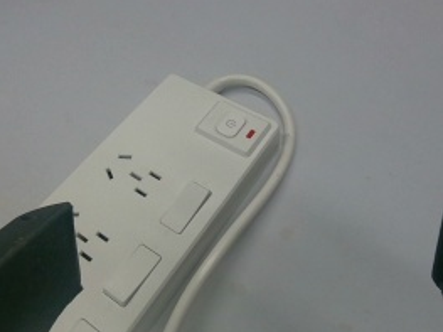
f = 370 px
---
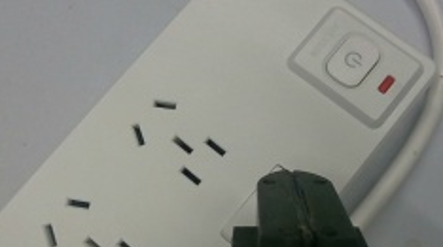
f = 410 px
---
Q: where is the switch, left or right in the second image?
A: right
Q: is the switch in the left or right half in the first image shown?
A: left
